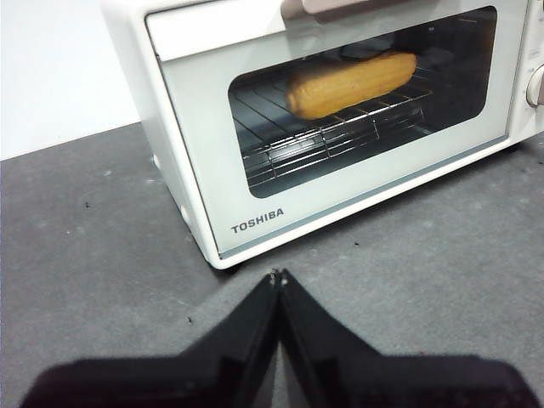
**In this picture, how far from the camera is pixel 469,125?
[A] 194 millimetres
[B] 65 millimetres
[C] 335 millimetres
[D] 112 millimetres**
[C] 335 millimetres

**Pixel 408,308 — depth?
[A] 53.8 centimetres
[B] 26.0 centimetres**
[B] 26.0 centimetres

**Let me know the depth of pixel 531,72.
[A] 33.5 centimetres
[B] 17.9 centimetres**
[A] 33.5 centimetres

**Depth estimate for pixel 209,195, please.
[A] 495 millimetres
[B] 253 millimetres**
[B] 253 millimetres

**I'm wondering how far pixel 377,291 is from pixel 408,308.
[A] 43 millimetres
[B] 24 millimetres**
[B] 24 millimetres

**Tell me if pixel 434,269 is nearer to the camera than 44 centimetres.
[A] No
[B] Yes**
[B] Yes

